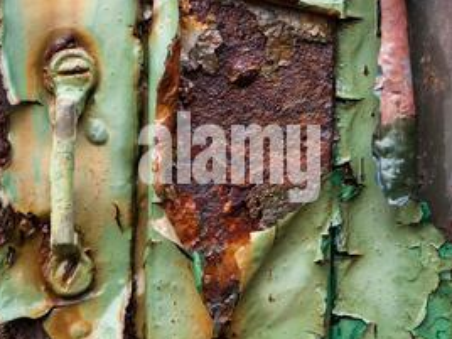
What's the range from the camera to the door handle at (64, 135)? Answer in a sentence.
Measured from the camera, the door handle at (64, 135) is 70.1cm away.
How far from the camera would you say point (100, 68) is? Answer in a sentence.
In this image, the depth of point (100, 68) is roughly 72.1cm.
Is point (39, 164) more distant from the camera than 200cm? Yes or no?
no
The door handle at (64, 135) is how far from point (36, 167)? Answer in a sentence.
Point (36, 167) and the door handle at (64, 135) are 2.8cm apart.
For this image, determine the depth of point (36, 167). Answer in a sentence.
The depth at point (36, 167) is 71.8cm.
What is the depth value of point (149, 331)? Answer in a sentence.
From the lens, point (149, 331) is about 72.5cm away.
